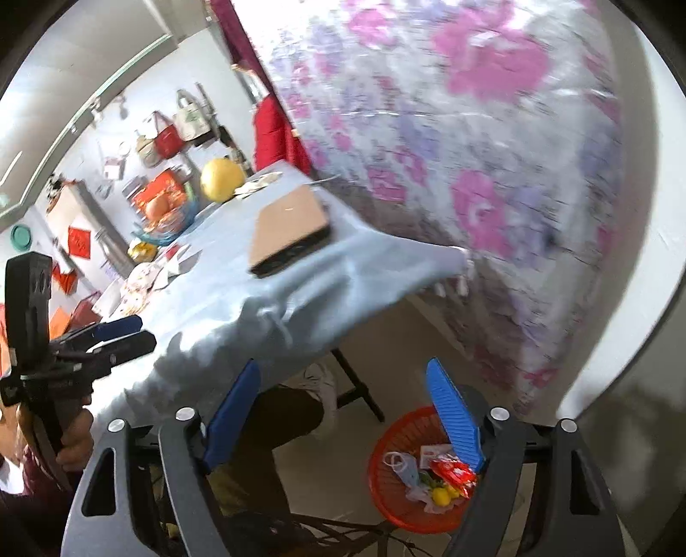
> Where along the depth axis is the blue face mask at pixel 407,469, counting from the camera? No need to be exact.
About 0.37 meters.
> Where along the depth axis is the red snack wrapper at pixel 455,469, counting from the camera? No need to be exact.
About 0.33 meters.
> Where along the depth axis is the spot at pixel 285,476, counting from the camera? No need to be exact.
About 0.75 meters.
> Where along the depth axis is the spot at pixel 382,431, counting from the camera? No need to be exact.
About 0.76 meters.
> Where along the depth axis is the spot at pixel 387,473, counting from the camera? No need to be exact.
About 0.36 meters.
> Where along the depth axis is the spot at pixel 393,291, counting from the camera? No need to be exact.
About 0.21 meters.
